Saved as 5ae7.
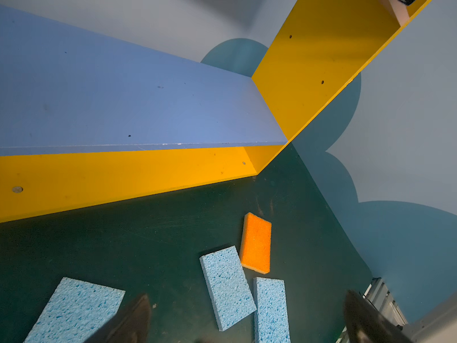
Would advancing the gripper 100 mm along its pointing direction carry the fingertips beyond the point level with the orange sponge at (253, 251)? Nope
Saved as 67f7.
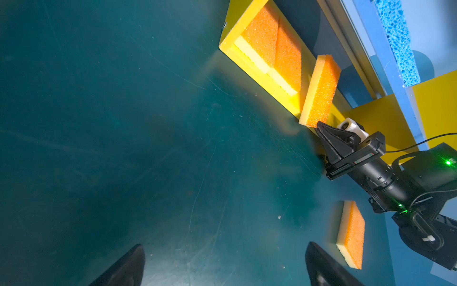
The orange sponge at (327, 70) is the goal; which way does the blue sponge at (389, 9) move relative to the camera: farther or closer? Farther
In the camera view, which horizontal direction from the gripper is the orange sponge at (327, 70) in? Right
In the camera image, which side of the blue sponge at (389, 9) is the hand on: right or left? Left
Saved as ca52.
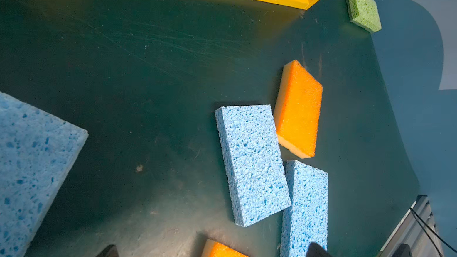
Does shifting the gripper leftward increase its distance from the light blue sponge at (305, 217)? Yep
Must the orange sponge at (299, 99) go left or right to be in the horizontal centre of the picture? Left
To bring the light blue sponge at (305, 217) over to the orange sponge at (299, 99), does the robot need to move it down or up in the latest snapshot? Up
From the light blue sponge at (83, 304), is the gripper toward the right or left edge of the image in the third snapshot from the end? Right
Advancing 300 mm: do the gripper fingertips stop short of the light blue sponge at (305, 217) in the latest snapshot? Nope
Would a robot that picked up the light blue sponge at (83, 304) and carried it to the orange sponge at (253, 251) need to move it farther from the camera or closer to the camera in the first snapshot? Farther
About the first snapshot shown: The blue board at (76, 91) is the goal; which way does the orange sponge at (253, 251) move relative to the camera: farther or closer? Closer
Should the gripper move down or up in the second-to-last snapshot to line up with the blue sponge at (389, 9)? Up
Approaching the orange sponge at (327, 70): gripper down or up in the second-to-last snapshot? Up
